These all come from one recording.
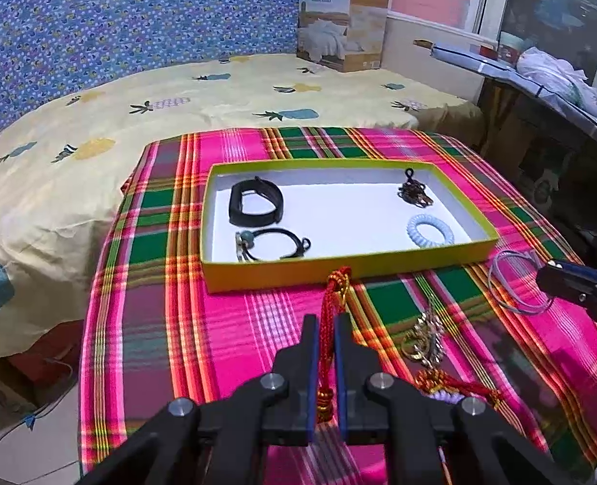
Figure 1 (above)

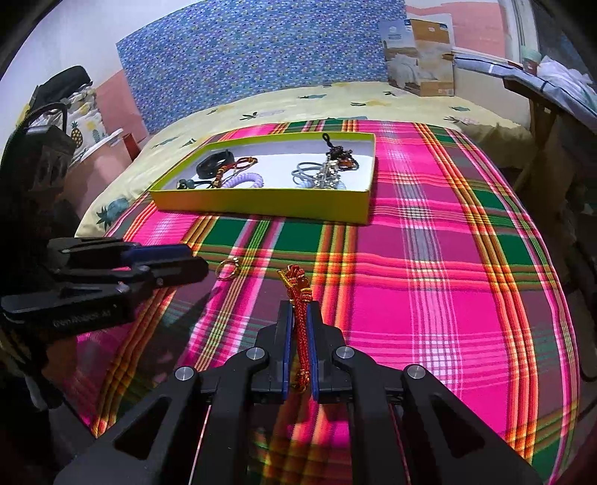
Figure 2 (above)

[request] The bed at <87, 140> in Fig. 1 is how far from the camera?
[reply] 59.2 cm.
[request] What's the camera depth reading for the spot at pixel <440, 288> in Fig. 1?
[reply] 24.3 cm.
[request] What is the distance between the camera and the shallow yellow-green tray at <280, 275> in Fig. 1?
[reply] 22.0 cm.
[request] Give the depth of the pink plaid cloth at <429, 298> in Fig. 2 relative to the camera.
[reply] 13.5 cm.
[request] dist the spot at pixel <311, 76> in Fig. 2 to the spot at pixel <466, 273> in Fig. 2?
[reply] 154.5 cm.
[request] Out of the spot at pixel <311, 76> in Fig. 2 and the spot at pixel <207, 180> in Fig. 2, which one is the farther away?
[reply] The spot at pixel <311, 76> in Fig. 2.
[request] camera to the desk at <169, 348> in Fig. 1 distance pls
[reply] 18.5 cm.
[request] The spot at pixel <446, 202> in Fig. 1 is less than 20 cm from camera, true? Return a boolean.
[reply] False
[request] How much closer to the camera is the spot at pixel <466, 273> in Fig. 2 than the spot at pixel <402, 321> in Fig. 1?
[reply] 7.6 cm.
